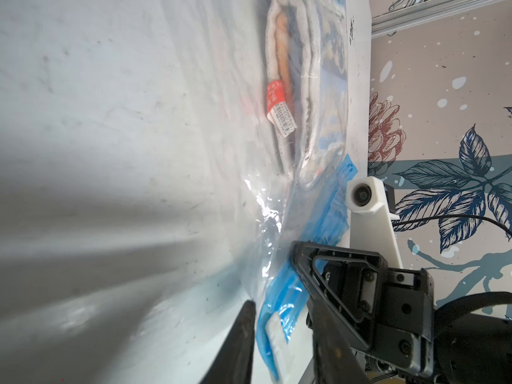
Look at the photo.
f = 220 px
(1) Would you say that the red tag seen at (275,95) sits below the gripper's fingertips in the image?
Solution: no
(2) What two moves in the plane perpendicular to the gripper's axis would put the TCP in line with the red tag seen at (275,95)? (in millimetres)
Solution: left: 5 mm, then up: 74 mm
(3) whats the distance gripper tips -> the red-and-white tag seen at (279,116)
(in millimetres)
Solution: 111 mm
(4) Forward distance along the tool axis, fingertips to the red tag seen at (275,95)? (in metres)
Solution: 0.094 m
